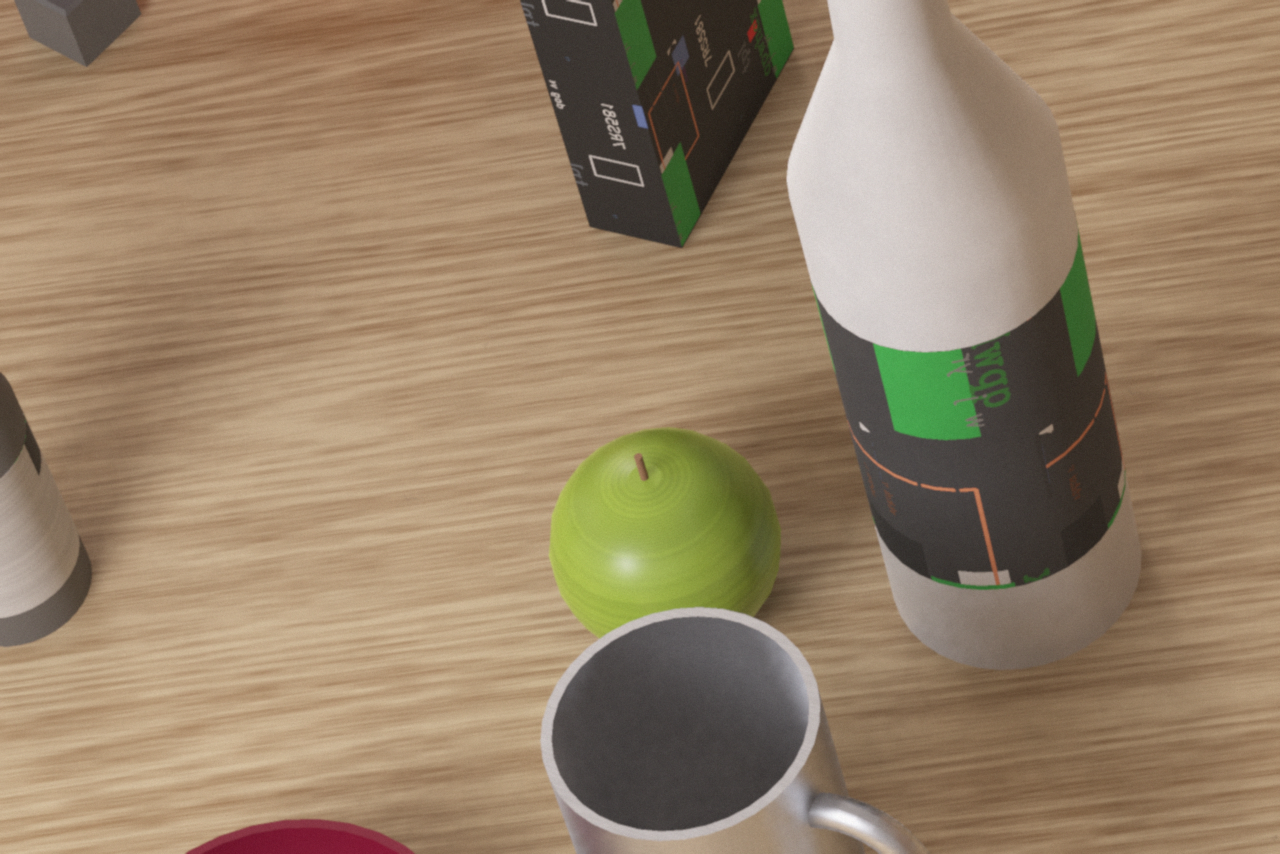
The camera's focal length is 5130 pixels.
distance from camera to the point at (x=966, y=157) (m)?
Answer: Around 1.37 m.
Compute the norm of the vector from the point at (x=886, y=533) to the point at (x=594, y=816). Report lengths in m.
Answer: Estimated: 0.17 m.
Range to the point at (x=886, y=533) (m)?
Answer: About 1.50 m.
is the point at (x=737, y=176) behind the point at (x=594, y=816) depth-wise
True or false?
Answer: True.
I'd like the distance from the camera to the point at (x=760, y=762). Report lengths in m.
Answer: Maybe 1.47 m.
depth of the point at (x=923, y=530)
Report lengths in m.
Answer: Estimated at 1.48 m.
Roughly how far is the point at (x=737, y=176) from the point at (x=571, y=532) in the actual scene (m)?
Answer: Close to 0.19 m.
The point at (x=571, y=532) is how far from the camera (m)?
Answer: The camera is 1.52 m from the point at (x=571, y=532).
